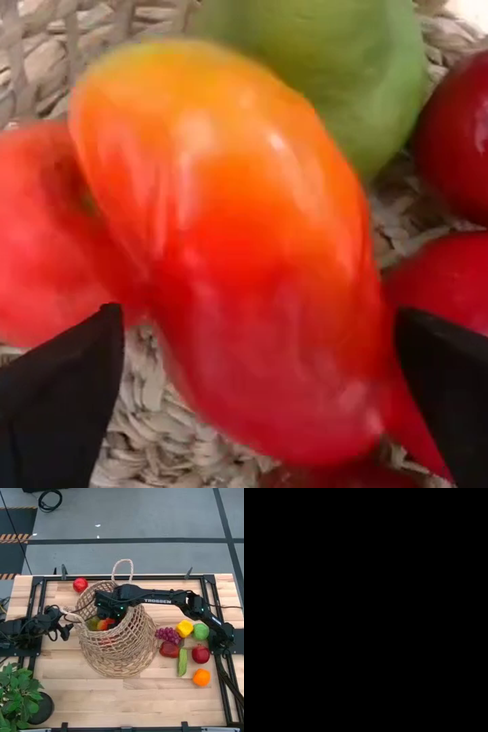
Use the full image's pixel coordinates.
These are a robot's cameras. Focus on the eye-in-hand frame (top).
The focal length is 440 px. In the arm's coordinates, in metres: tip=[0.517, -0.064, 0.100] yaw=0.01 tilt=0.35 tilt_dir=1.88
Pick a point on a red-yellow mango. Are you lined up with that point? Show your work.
Red-yellow mango: at (228, 244)
Spot straight below the gripper: (266, 321)
Error right in the picture ≈ -0.008 m
Error up in the picture ≈ 0.019 m
Picture right, in the arm's axes = (cos(yaw), sin(yaw)) = (cos(0.01), sin(0.01)) = (1.000, 0.010)
Picture up, in the arm's axes = (-sin(yaw), cos(yaw)) = (-0.010, 1.000)
Move = error right · picture right + error up · picture up = -0.008 · (1.000, 0.010) + 0.019 · (-0.010, 1.000) = (-0.008, 0.019) m
Goal = tip + move = (0.517, -0.064) + (-0.008, 0.019) = (0.509, -0.045) m
Distance to move = √((-0.008)² + 0.019²) = 0.021 m
Lined up (within 0.02 m)? 0.021 ≥ 0.02, so no
